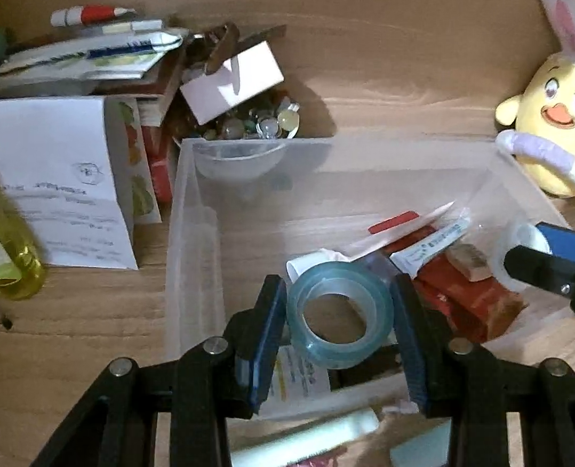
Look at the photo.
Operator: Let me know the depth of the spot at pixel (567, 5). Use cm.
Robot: Approximately 20 centimetres
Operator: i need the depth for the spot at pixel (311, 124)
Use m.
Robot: Approximately 0.34 metres
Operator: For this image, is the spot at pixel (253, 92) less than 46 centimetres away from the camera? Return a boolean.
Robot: True
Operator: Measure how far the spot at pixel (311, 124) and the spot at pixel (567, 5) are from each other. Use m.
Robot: Approximately 0.35 metres
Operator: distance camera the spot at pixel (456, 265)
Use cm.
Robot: Approximately 21 centimetres
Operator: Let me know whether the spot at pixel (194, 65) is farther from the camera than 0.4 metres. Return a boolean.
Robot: False
